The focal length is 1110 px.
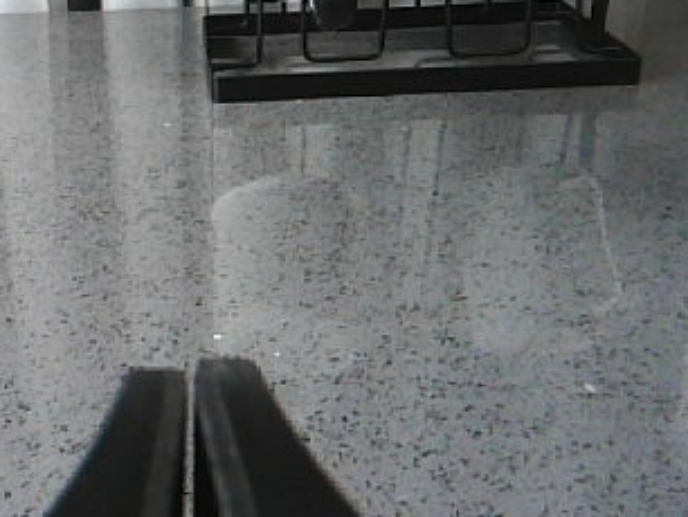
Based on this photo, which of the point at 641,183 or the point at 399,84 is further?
the point at 399,84

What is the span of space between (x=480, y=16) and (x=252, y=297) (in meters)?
0.354

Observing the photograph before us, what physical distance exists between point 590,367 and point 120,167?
0.235m

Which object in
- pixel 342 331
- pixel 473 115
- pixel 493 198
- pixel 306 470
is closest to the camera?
pixel 306 470

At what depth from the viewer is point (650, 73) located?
0.610 meters

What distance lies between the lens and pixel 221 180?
47.6 cm

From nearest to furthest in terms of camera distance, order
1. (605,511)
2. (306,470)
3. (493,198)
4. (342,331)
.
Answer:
(306,470), (605,511), (342,331), (493,198)

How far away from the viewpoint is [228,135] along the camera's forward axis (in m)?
0.527

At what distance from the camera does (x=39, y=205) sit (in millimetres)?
451

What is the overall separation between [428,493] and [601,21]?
16.20 inches

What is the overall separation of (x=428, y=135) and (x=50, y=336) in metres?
0.232

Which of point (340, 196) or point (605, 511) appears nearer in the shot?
point (605, 511)

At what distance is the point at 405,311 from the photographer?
375 millimetres

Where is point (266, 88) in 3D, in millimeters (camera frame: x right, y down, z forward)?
(-40, -88, 571)

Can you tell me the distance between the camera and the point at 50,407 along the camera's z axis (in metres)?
0.321

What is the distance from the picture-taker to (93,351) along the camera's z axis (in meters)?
0.349

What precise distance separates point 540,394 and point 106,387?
0.126 meters

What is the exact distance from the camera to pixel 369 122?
0.542 m

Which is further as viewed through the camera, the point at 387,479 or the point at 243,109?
the point at 243,109

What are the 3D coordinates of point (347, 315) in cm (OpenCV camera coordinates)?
(0.1, 1.9, 37.2)

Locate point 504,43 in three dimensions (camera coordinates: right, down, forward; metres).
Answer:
(0.091, -0.122, 0.638)

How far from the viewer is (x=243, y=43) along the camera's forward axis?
0.644 meters

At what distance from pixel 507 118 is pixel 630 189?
0.094 m
